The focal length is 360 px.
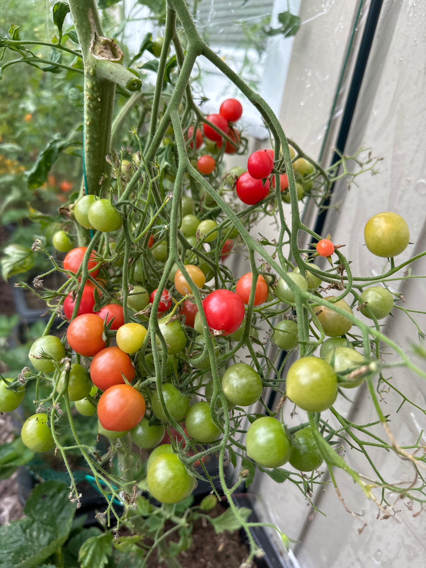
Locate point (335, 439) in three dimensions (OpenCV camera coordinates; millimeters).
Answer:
(214, 271, 634)

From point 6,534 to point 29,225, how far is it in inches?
43.5

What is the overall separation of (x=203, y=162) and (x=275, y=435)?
41cm

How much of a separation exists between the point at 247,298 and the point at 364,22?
0.43 metres

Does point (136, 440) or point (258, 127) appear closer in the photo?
point (136, 440)

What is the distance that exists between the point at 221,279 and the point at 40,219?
500 mm

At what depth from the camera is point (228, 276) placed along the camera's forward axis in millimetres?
419

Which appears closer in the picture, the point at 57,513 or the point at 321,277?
the point at 321,277

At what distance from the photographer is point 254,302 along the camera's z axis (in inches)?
12.3

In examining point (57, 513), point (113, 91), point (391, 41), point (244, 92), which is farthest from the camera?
point (57, 513)

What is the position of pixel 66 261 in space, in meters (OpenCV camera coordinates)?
(-0.15, -0.02, 0.37)

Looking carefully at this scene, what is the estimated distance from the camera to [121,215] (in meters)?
0.32

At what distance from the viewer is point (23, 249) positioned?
630 millimetres

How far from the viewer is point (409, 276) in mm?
344

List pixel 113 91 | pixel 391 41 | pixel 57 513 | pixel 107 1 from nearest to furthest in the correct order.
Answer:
pixel 113 91, pixel 391 41, pixel 107 1, pixel 57 513

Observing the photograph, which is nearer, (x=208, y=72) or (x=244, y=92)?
(x=244, y=92)

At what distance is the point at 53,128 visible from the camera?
1.19m

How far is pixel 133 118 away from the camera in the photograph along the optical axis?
0.73m

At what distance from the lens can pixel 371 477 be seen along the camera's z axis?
541 mm

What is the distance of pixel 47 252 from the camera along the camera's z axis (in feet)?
1.06

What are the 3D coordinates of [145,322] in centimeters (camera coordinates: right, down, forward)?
(-7, 4, 35)

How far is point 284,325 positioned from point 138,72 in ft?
1.42

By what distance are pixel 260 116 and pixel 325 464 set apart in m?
0.67
